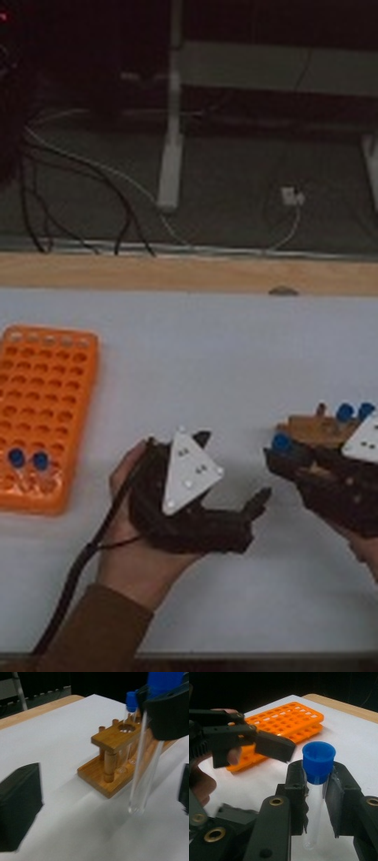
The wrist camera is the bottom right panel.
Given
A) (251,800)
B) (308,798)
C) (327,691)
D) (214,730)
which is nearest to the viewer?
(308,798)

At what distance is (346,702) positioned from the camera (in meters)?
1.552

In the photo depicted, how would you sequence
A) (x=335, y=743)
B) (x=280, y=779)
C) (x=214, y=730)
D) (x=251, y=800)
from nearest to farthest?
(x=214, y=730), (x=251, y=800), (x=280, y=779), (x=335, y=743)

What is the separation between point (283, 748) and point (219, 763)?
65 millimetres

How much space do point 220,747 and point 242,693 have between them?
110.3 centimetres

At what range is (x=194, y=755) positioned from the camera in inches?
6.06

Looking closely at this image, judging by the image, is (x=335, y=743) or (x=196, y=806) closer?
(x=196, y=806)

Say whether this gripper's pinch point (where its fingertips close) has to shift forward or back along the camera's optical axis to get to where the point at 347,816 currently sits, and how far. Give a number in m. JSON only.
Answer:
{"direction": "back", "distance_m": 0.036}

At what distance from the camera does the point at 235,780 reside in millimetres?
335

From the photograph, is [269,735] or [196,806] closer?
[196,806]

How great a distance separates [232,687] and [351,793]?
1.171m

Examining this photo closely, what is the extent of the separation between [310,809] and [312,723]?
311 millimetres

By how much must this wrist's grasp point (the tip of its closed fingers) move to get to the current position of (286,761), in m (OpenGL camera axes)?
(-0.014, 0.012, -0.076)

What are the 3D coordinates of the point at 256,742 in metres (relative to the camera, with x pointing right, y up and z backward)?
(-0.027, 0.024, -0.174)

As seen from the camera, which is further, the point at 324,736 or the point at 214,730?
the point at 324,736

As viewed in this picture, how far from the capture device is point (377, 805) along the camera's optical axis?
0.210 feet

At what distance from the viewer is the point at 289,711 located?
0.428m

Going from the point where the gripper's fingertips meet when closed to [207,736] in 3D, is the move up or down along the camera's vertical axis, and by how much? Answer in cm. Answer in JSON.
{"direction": "up", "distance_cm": 3.2}

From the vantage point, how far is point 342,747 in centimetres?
36.4

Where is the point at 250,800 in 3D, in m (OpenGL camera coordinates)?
(-0.054, -0.057, -0.292)

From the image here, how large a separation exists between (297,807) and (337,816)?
2.0 cm

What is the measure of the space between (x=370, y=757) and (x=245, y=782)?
0.819ft

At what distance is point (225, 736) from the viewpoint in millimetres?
157

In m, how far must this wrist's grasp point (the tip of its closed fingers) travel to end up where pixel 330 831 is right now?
0.152

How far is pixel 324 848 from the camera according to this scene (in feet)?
0.704

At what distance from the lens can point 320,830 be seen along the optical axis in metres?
0.234

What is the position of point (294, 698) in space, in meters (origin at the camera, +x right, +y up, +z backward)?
(0.042, 0.246, -0.615)
